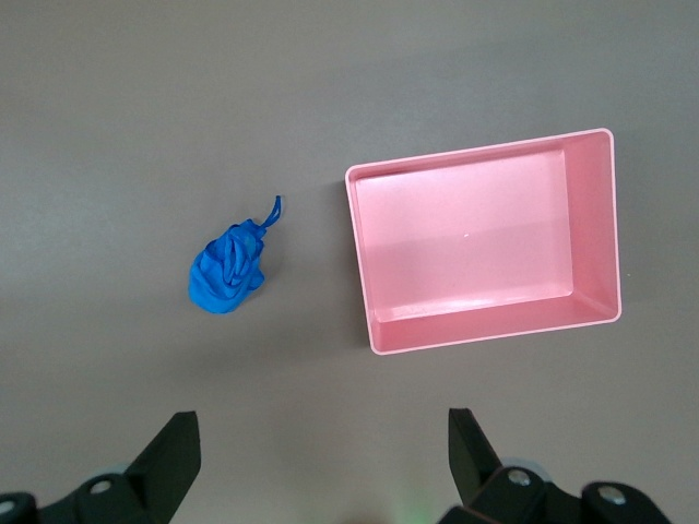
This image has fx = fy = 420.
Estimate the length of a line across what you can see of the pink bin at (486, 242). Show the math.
Real size ≈ 33.4 cm
Edges: (359, 262), (615, 223)
Size in pixels = sqrt((615 - 359)^2 + (262 - 223)^2) = 259 px
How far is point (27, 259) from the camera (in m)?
0.628
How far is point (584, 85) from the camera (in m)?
0.572
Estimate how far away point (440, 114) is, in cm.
58.2
